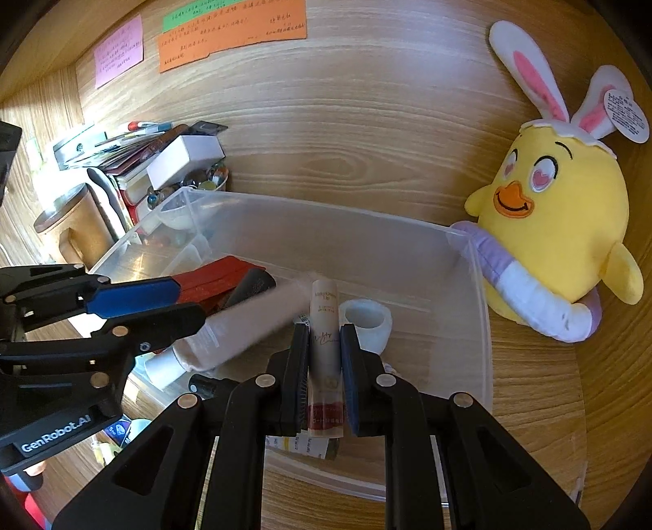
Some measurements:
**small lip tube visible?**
Yes.

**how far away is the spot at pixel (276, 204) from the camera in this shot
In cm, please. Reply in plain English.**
It's about 18.6 centimetres away.

